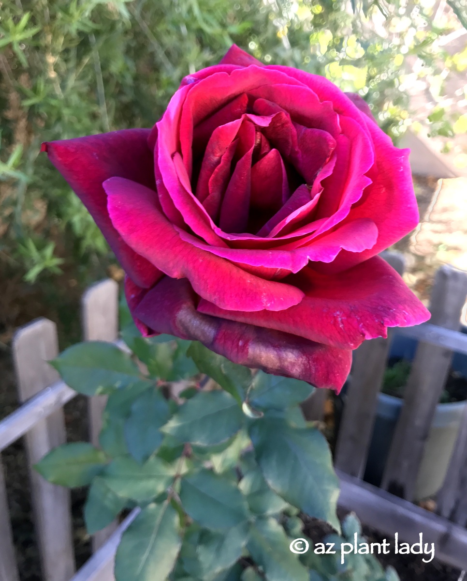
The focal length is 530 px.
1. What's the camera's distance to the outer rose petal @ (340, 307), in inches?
It's roughly 6.0 inches from the lens.
